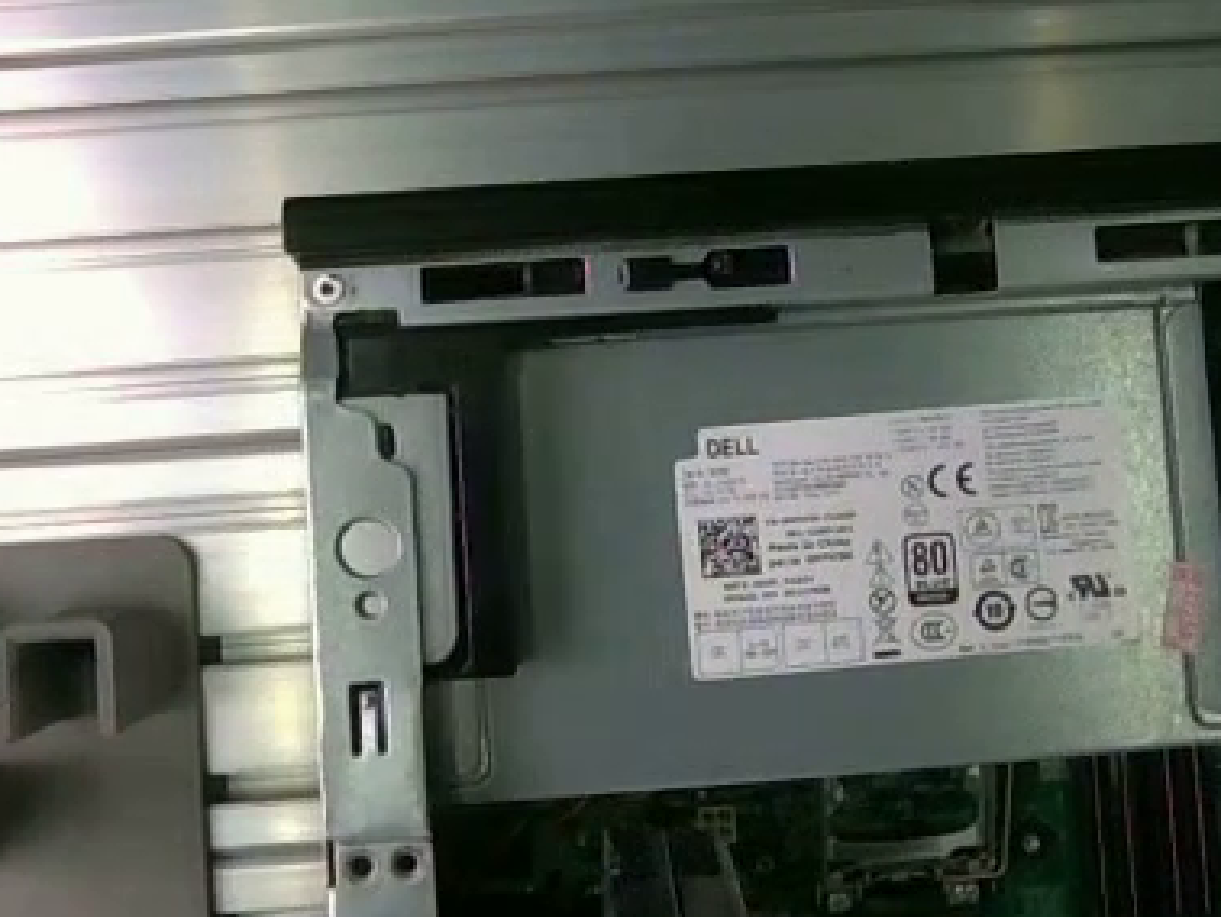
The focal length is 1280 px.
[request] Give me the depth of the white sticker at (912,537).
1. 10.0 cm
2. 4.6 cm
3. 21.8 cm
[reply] 3
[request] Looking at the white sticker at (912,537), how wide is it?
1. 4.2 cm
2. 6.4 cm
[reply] 1
